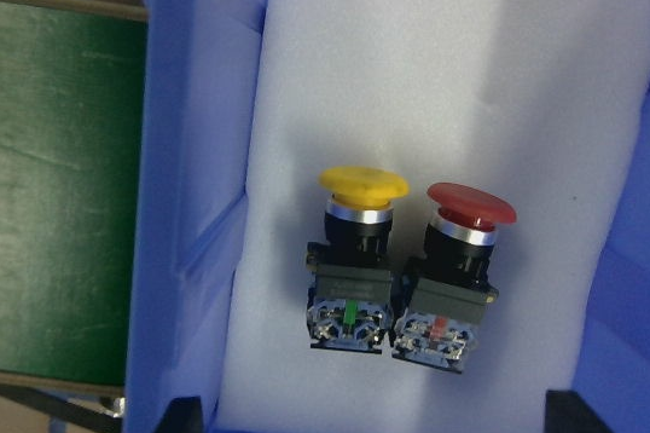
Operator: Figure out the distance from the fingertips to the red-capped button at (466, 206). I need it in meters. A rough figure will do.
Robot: 0.10 meters.
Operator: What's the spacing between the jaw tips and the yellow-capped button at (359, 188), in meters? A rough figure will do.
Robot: 0.09 meters.
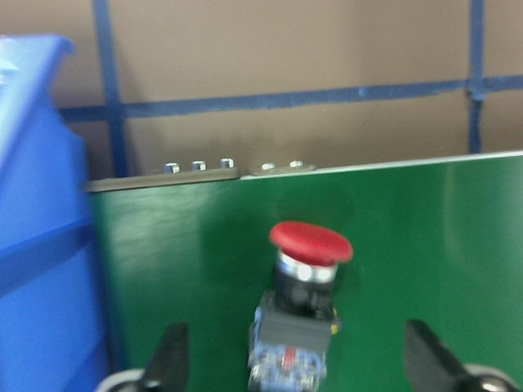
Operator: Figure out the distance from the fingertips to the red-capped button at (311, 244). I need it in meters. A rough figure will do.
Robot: 0.05 meters.
